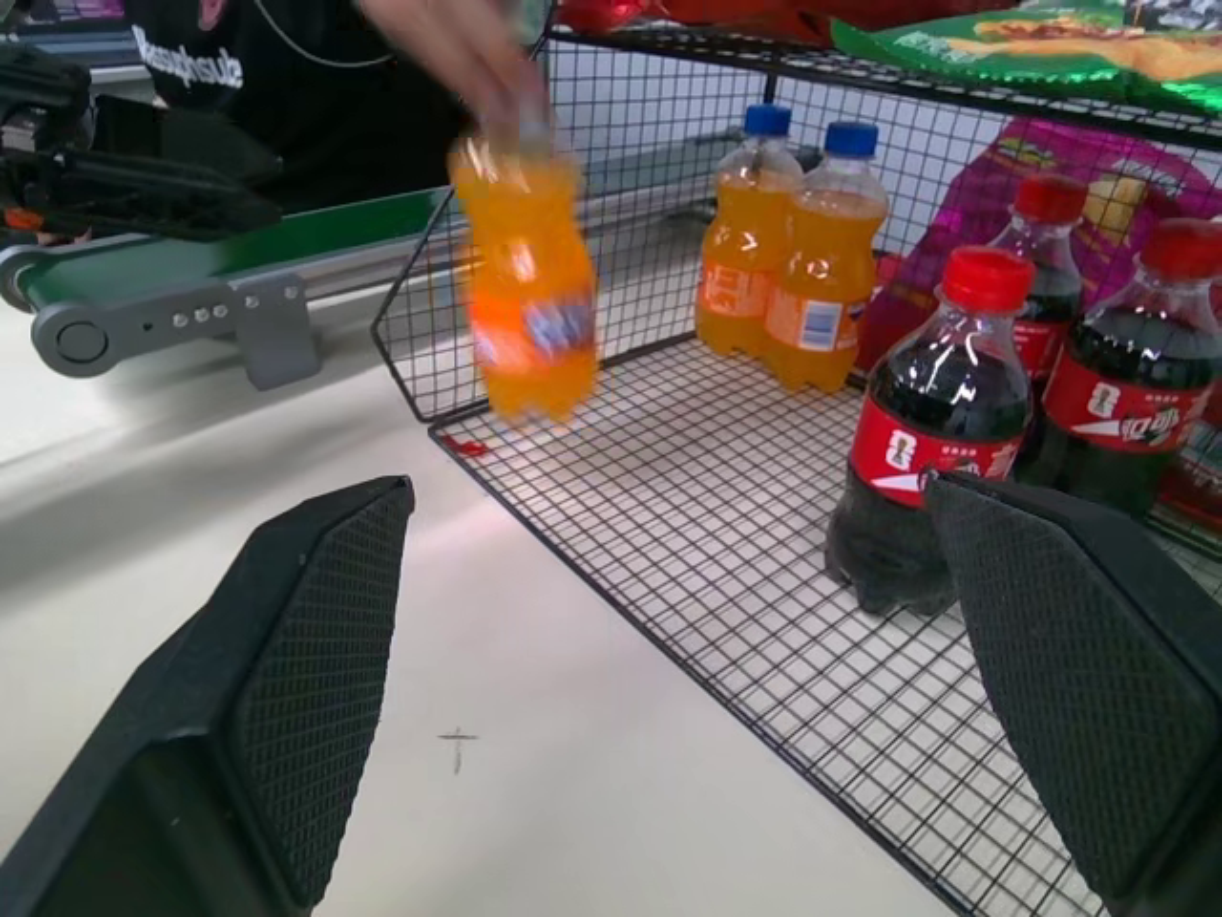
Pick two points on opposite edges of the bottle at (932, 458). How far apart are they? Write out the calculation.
Real size ≈ 15.0 cm
Endpoints: (892, 609), (989, 249)
Apparent size = sqrt((989 - 892)^2 + (609 - 249)^2) = 373 px
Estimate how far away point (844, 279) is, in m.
0.436
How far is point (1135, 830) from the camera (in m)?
0.064
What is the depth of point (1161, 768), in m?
0.061
